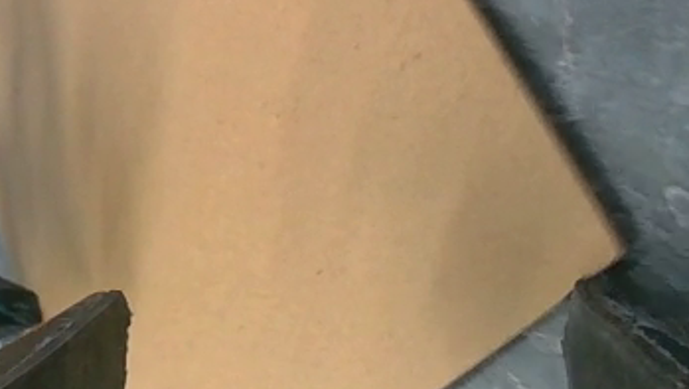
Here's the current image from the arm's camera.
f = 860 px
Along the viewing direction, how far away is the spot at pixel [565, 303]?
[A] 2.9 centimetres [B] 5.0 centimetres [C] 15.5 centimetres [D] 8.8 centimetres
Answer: [C] 15.5 centimetres
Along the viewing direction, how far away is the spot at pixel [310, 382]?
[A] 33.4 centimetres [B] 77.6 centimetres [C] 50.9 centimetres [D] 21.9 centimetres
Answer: [D] 21.9 centimetres
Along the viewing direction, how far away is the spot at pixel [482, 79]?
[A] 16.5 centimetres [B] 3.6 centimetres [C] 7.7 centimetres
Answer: [A] 16.5 centimetres
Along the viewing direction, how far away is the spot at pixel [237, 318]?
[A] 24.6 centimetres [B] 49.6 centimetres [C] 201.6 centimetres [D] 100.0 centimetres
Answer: [A] 24.6 centimetres
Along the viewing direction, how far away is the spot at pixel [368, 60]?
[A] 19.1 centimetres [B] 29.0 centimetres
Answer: [A] 19.1 centimetres
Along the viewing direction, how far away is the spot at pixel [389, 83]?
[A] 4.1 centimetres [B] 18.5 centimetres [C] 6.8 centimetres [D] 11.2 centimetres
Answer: [B] 18.5 centimetres
